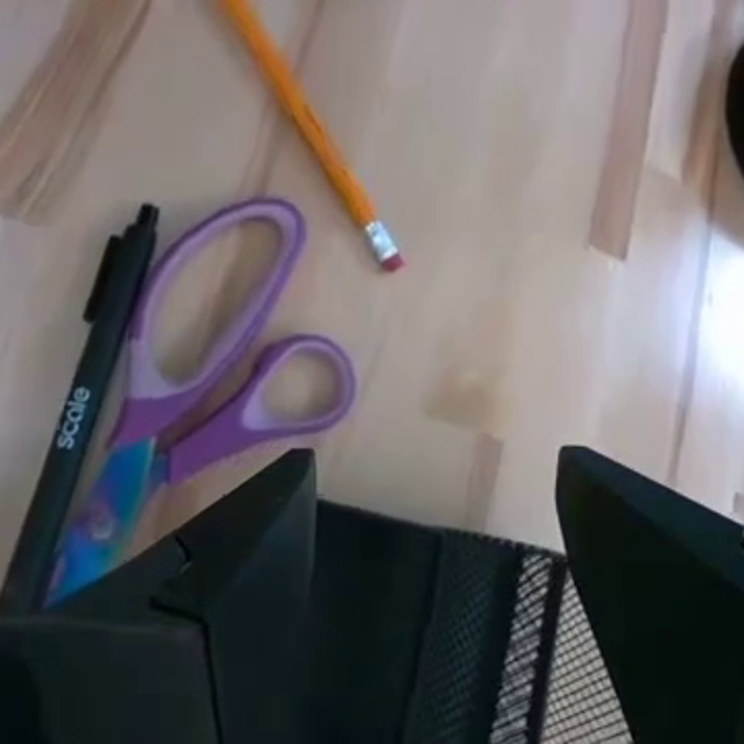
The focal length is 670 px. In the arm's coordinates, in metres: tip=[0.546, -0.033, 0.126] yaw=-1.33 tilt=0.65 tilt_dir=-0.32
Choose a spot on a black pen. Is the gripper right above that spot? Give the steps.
Black pen: pixel (81, 424)
Where the gripper would land: (273, 490)
Error right in the image ≈ -0.061 m
Error up in the image ≈ 0.018 m
Image right, in the arm's axes = (cos(yaw), sin(yaw)) = (cos(-1.33), sin(-1.33)) = (0.238, -0.971)
Image up, in the arm's axes = (-sin(yaw), cos(yaw)) = (0.971, 0.238)
Move = error right × image right + error up × image up = -0.061 × (0.238, -0.971) + 0.018 × (0.971, 0.238) = (0.003, 0.064) m
New position = tip + move = (0.546, -0.033) + (0.003, 0.064) = (0.549, 0.031) m
Length of the move = √(0.003² + 0.064²) = 0.064 m
Lined up (within 0.02 m)? 0.064 ≥ 0.02, so no
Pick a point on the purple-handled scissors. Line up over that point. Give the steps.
Purple-handled scissors: pixel (213, 437)
Where the gripper would land: (273, 490)
Error right in the image ≈ -0.022 m
Error up in the image ≈ 0.017 m
Image right, in the arm's axes = (cos(yaw), sin(yaw)) = (cos(-1.33), sin(-1.33)) = (0.238, -0.971)
Image up, in the arm's axes = (-sin(yaw), cos(yaw)) = (0.971, 0.238)
Move = error right × image right + error up × image up = -0.022 × (0.238, -0.971) + 0.017 × (0.971, 0.238) = (0.011, 0.025) m
New position = tip + move = (0.546, -0.033) + (0.011, 0.025) = (0.557, -0.008) m
Length of the move = √(0.011² + 0.025²) = 0.027 m
Lined up already (within 0.02 m)? 0.027 ≥ 0.02, so no
